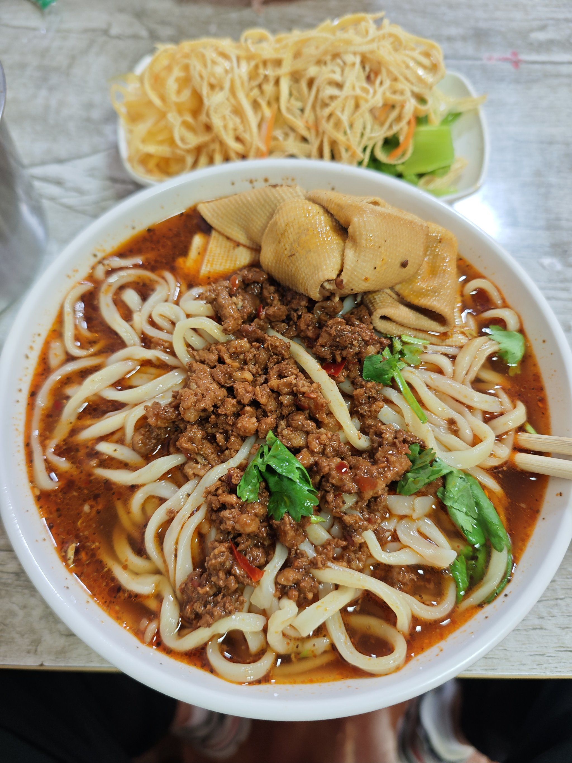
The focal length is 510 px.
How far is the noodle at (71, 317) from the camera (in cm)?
21.4
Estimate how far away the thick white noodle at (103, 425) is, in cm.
19.5
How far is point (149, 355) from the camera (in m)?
0.201
